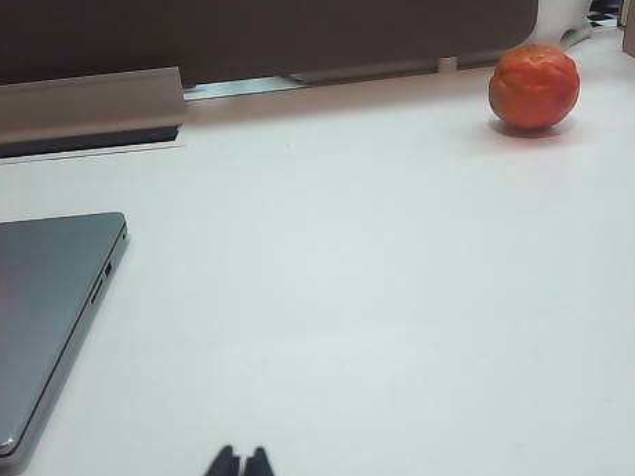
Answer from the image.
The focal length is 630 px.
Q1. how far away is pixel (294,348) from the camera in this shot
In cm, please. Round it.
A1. about 35 centimeters

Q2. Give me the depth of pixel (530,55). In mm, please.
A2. about 560 millimeters

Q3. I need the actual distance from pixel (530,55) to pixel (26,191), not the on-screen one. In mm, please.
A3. about 477 millimeters

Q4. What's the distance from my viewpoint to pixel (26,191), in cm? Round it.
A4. about 58 centimeters

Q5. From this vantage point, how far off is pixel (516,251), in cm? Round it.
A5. about 42 centimeters

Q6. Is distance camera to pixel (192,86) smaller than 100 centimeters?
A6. yes

